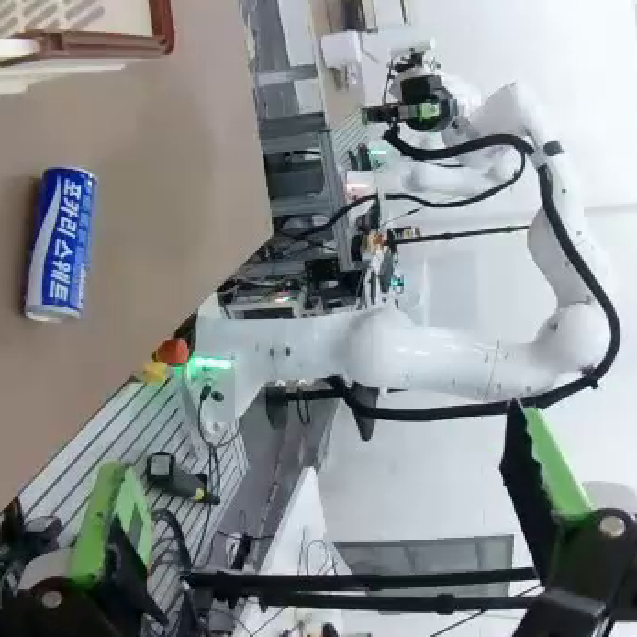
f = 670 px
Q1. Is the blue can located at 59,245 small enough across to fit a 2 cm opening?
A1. No

